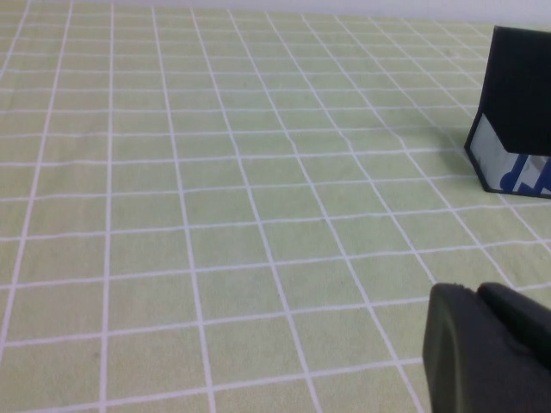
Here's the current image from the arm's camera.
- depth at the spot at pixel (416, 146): 18.2 in
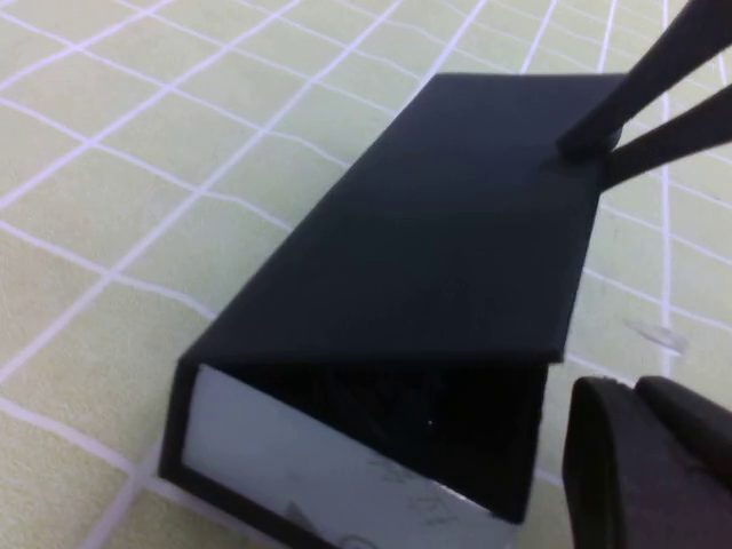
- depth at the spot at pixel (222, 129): 9.6 in
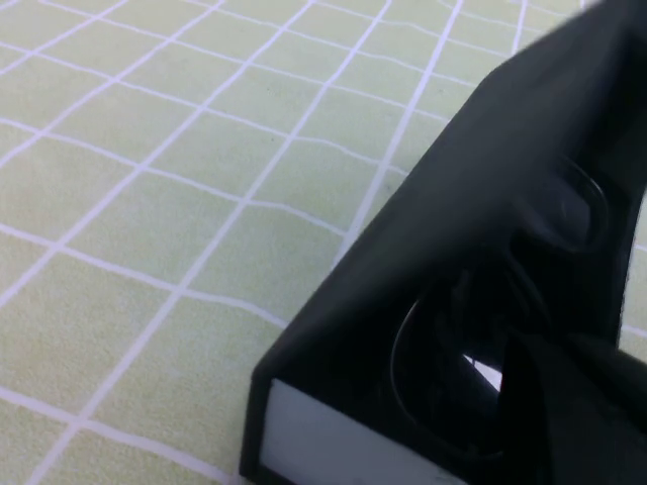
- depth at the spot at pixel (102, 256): 7.0 in
